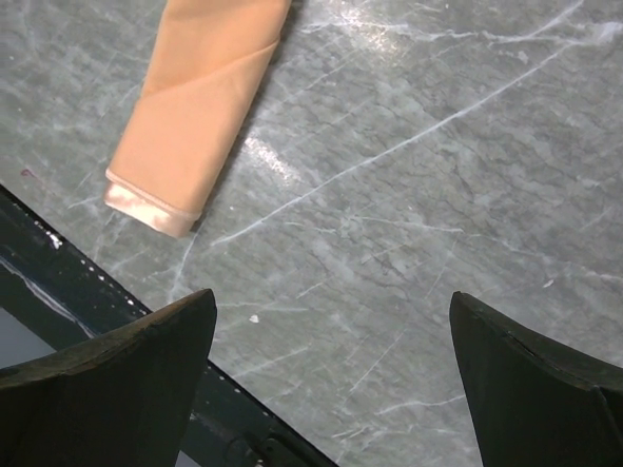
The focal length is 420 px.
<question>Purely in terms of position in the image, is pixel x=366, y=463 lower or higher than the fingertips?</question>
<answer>Pixel x=366, y=463 is lower in the image.</answer>
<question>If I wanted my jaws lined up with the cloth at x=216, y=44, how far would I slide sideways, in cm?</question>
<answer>Relative to the jaws, the side-to-side position of the cloth at x=216, y=44 is 9.5 centimetres left.</answer>
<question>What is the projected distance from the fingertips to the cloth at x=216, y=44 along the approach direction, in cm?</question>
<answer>The remaining forward travel before the fingers are even with the cloth at x=216, y=44 is 23.9 centimetres.</answer>
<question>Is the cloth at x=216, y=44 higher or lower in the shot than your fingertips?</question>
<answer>In the shot, the cloth at x=216, y=44 appears higher than the fingertips.</answer>
